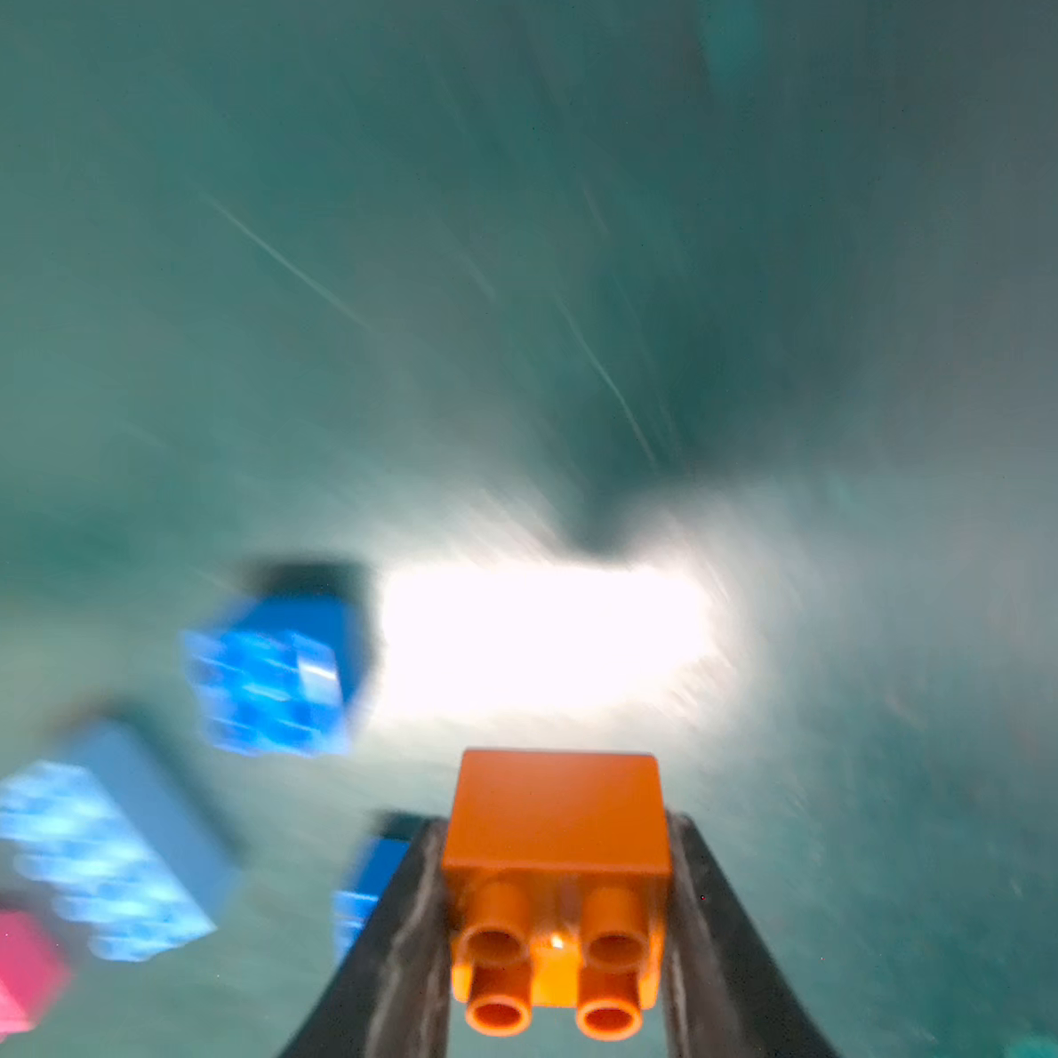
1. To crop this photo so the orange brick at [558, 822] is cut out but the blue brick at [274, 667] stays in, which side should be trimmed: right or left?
Right.
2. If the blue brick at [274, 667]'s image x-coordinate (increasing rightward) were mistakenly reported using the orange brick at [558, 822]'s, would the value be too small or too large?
Too large.
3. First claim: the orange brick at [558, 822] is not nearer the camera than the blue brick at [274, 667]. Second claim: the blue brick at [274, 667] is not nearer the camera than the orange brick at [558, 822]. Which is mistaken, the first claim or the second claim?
The first claim.
